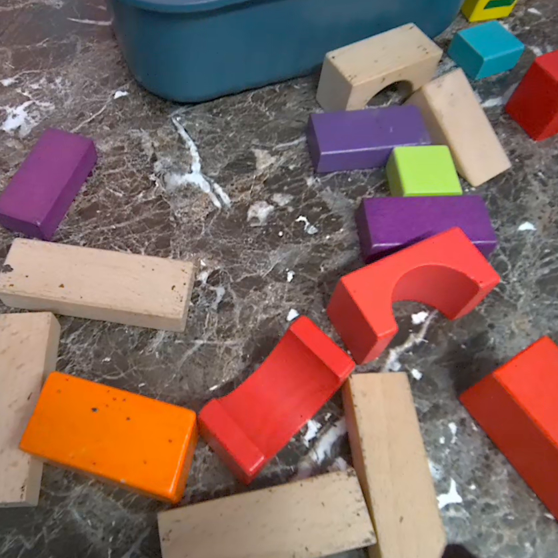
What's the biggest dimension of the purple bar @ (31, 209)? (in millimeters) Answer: 61 millimeters
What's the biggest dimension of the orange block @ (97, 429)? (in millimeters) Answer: 60 millimeters
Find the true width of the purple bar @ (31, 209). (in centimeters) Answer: 3.3 centimeters
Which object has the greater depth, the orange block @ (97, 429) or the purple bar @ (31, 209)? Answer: the purple bar
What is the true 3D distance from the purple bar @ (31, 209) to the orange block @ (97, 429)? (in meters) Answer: 0.120 meters
